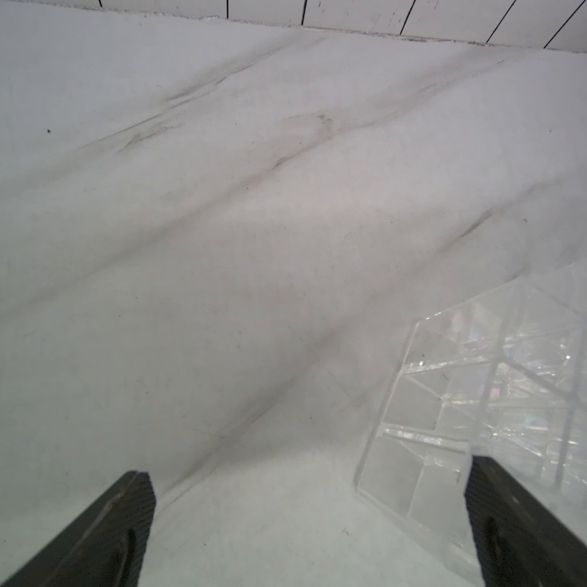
Measured left/right from the fingertips, the marble near (140, 225) sits 6.9cm to the left.
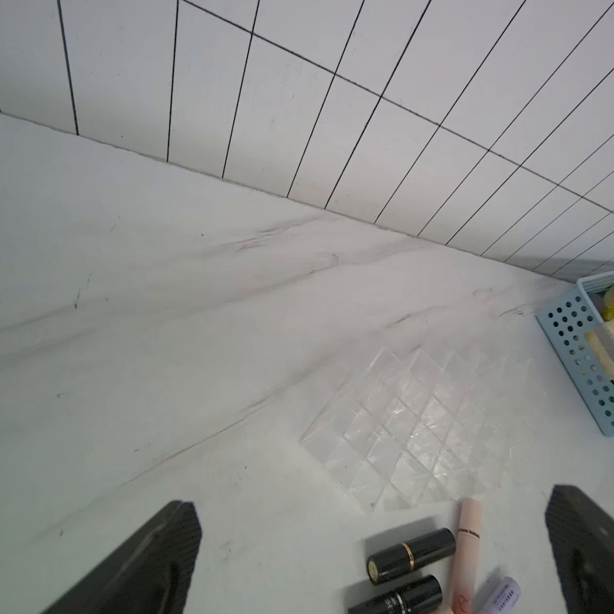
Measured left/right from the fingertips, the marble near (108, 321) sits 18.3cm to the left.
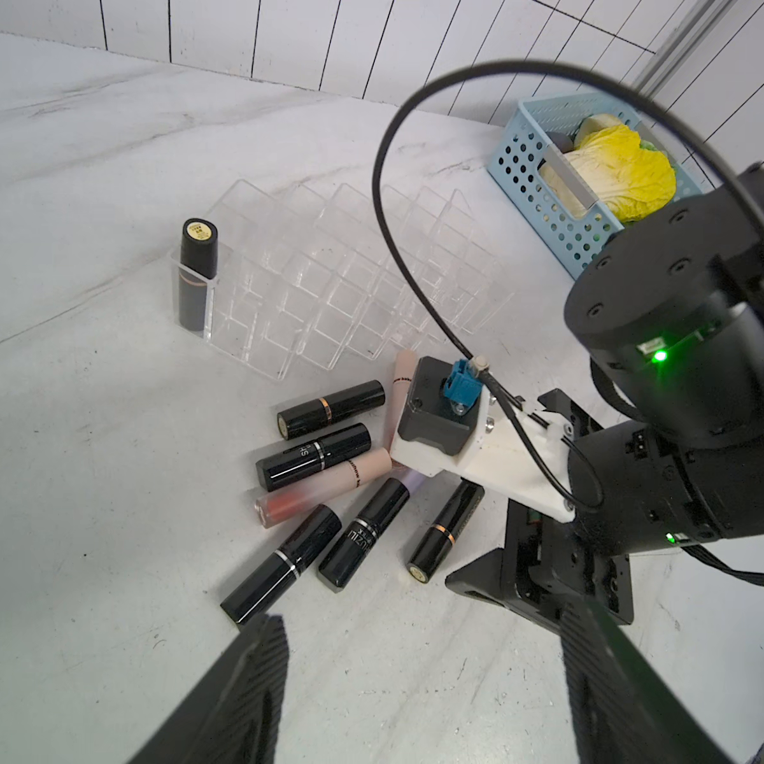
Measured left/right from the fingertips, the pink tube near (291, 500) sits 6.6cm to the left.
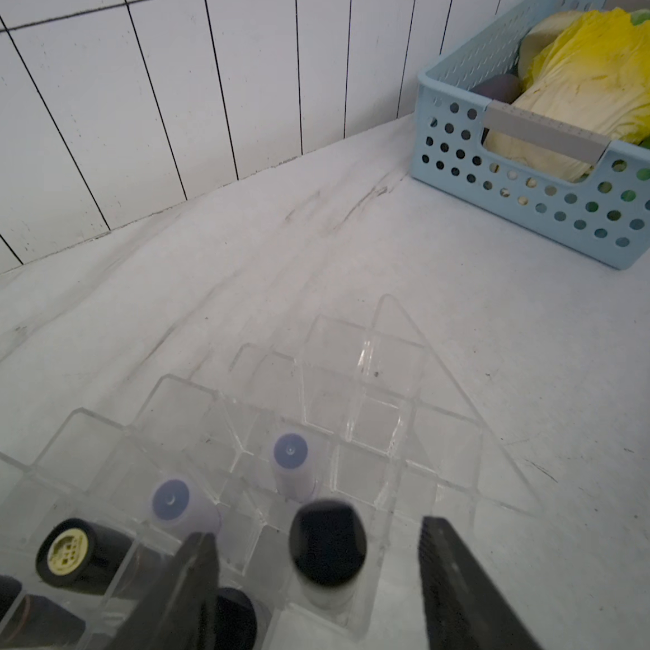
Measured left/right from the fingertips, the basket near (607, 214) sits 21.4cm to the right.
